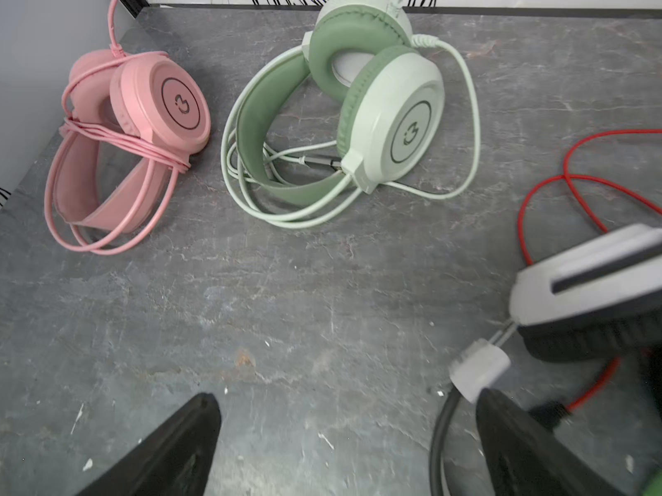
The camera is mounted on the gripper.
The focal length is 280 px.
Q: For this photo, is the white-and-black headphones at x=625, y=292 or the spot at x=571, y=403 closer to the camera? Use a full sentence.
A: Of the white-and-black headphones at x=625, y=292 and the spot at x=571, y=403, the shallower in depth is the white-and-black headphones at x=625, y=292.
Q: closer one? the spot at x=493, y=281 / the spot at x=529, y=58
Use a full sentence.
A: Of the spot at x=493, y=281 and the spot at x=529, y=58, the camera is closer to the spot at x=493, y=281.
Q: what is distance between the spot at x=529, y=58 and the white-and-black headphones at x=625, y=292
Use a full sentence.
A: The direct distance between the spot at x=529, y=58 and the white-and-black headphones at x=625, y=292 works out to 27.4 cm.
